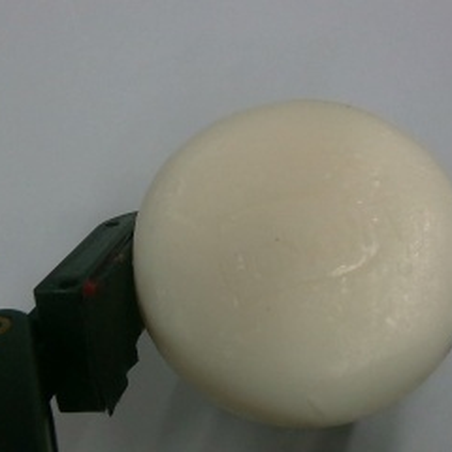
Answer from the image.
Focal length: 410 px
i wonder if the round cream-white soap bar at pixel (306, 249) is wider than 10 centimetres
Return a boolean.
false
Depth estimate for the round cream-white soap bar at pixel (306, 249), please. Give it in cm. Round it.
roughly 7 centimetres
